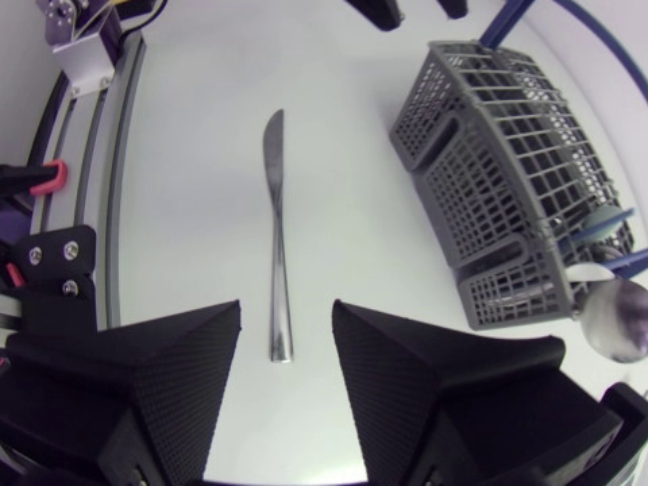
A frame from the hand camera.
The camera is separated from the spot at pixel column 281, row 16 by 348 mm.
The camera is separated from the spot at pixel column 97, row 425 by 37 mm.
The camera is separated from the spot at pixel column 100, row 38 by 185 mm.
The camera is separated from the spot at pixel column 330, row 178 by 271 mm.
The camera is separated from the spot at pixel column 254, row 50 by 315 mm.
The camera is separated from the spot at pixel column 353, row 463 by 199 mm.
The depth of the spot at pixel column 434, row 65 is 193 mm.
